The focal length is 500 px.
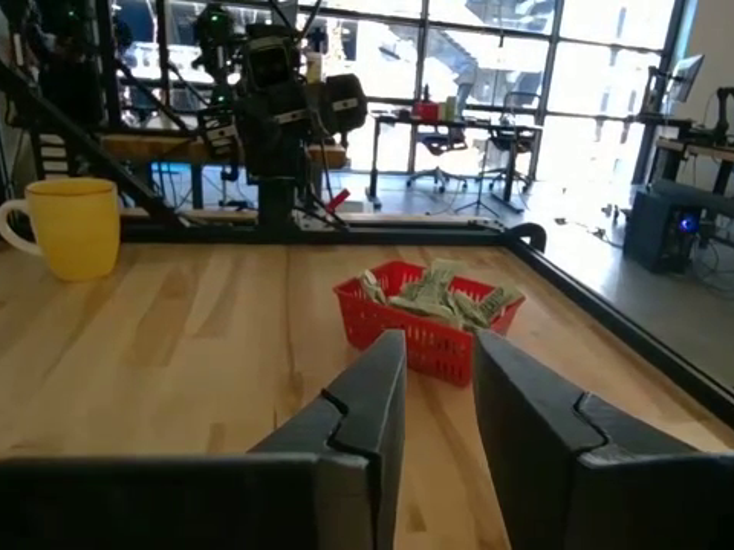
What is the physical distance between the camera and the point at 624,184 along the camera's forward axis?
448.8 cm

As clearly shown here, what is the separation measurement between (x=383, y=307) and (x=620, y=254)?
3.666 meters

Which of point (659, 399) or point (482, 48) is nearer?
point (659, 399)

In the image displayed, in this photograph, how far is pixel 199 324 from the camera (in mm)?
501

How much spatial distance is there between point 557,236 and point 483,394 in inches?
161.27

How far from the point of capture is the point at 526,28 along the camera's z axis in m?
4.361

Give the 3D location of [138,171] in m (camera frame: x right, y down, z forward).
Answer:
(-0.717, -0.325, 1.615)

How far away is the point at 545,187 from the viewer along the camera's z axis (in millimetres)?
4726

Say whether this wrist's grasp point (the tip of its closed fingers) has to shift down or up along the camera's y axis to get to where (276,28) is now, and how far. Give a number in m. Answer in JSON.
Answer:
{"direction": "up", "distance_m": 0.318}

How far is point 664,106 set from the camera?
3504 millimetres

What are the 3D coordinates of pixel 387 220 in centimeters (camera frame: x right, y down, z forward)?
(3.6, -9.2, 84.3)

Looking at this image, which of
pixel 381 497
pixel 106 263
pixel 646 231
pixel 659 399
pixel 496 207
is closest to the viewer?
pixel 381 497

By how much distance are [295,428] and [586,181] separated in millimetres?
5192

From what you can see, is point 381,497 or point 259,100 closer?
point 381,497

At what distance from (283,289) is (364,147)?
397.6 cm

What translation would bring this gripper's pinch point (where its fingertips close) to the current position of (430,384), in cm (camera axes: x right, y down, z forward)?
(3.6, 7.5, 31.5)

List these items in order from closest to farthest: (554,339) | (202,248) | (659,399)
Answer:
(659,399) → (554,339) → (202,248)

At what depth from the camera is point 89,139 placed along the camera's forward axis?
2.208 feet

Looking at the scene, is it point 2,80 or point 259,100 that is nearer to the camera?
point 259,100

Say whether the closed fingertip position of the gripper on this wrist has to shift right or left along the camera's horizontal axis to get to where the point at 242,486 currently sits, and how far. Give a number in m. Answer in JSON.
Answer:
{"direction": "left", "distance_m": 0.027}

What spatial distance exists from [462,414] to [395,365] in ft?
1.044

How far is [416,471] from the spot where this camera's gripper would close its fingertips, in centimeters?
24.4

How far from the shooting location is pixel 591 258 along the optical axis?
134.85 inches

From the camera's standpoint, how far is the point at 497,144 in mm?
4426

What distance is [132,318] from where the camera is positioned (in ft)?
1.655

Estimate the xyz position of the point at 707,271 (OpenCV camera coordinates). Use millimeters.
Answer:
(2310, -26, 3207)

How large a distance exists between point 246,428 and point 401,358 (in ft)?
0.979
